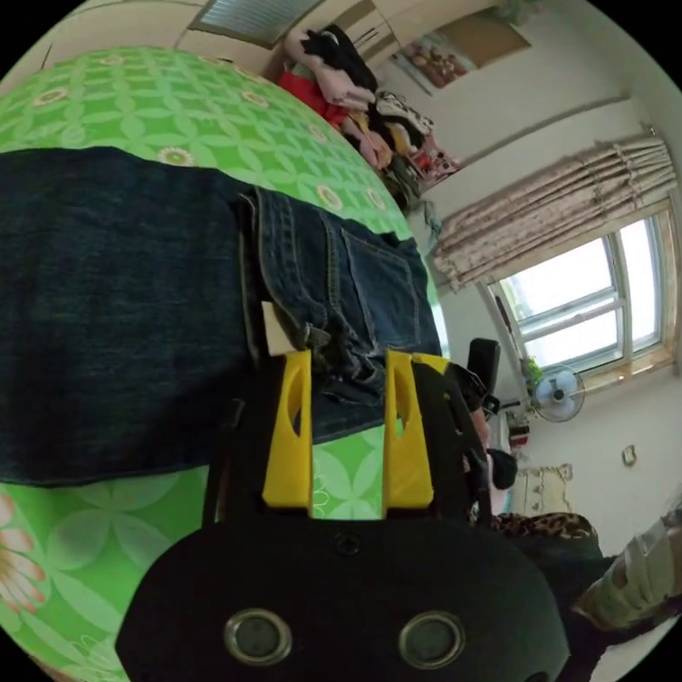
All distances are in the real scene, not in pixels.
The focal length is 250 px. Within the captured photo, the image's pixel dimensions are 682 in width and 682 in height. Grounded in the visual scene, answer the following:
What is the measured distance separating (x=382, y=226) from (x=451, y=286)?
60.99 inches

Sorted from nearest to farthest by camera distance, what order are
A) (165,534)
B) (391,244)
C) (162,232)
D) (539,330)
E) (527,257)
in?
1. (165,534)
2. (162,232)
3. (391,244)
4. (527,257)
5. (539,330)

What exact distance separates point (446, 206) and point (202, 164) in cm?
190.6

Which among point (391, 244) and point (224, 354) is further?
point (391, 244)

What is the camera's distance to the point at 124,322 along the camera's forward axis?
13.0 centimetres

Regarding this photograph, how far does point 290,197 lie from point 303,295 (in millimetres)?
133

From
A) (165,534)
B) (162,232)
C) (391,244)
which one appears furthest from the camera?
(391,244)

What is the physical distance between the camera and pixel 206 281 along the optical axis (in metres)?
0.187

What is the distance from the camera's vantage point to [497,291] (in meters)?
1.991

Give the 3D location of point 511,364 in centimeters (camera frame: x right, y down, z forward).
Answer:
(169.3, 21.0, 209.7)

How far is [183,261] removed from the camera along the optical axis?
17.6cm

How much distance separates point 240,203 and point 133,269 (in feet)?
0.456

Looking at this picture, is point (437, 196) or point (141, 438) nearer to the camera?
point (141, 438)

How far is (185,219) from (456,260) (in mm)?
1905

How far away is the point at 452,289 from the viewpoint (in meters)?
1.858

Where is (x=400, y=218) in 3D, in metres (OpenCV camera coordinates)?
(0.177, -0.364, 0.672)

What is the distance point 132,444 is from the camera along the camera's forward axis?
112 millimetres

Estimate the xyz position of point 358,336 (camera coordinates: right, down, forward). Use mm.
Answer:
(20, -5, 280)

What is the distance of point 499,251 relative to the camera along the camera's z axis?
156.2 cm

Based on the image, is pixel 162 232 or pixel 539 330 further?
pixel 539 330

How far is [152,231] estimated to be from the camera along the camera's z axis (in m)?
0.159

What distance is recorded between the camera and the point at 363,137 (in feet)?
3.878

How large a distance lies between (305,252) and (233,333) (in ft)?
0.401
